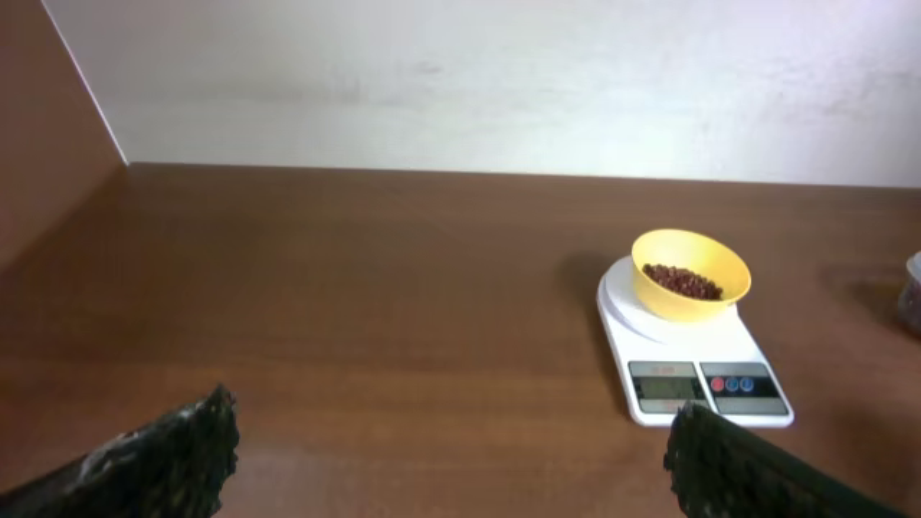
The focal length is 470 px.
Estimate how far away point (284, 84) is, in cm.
71.7
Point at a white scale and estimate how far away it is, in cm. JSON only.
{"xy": [695, 361], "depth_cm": 47.0}
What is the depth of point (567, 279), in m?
0.596
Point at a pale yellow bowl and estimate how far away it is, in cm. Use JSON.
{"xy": [682, 249], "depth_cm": 54.3}
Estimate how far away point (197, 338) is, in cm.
49.9
